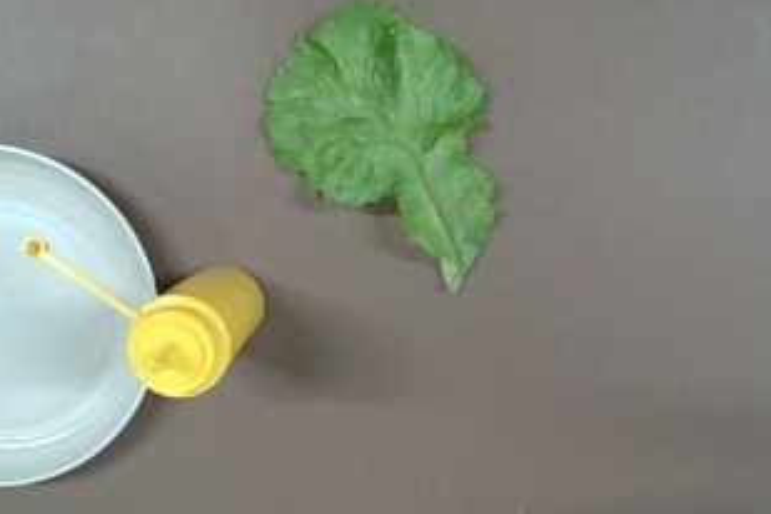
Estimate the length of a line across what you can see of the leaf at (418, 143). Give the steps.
Physical span ≈ 14.2 cm
Endpoints: (292, 52), (493, 197)
Span in pixels = √((493 − 292)² + (197 − 52)²) = 248 px
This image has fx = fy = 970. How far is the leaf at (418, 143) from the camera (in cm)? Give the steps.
Depth = focal length × physical span ÷ span in pixels = 970 × 14.2 ÷ 248 = 55.5 cm
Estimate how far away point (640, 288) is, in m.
0.58
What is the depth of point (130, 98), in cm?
56.1
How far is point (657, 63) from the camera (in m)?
0.56
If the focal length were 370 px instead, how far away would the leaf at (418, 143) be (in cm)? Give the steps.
Depth = focal length × physical span ÷ span in pixels = 370 × 14.2 ÷ 248 = 21.2 cm
